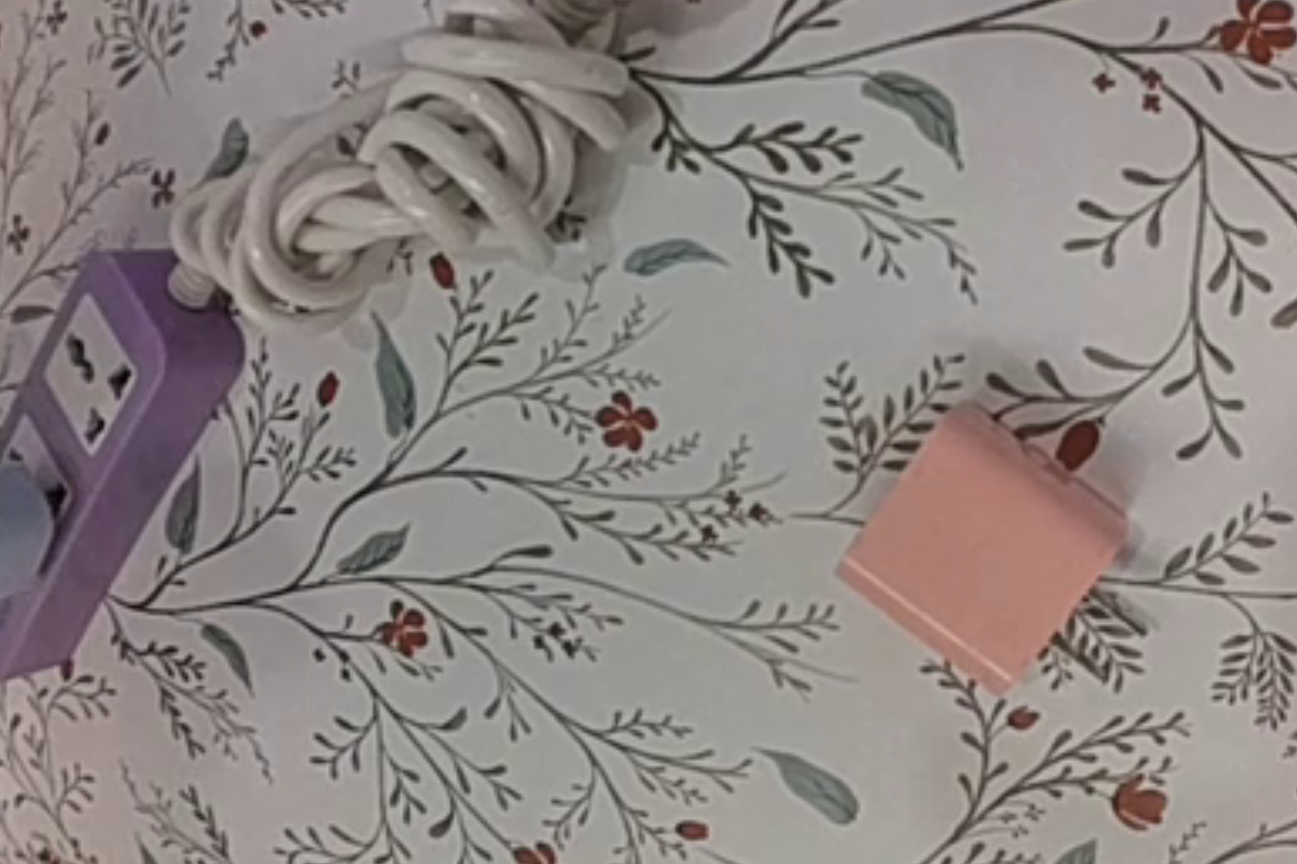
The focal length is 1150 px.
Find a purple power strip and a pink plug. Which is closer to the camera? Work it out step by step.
Purple power strip: pixel (122, 395), depth ≈ 27.3 cm
Pink plug: pixel (989, 539), depth ≈ 21.3 cm
Depths: 21.3 < 27.3
Closer to the camera: pink plug
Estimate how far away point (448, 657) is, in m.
0.283
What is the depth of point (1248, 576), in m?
0.225
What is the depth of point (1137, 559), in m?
0.231
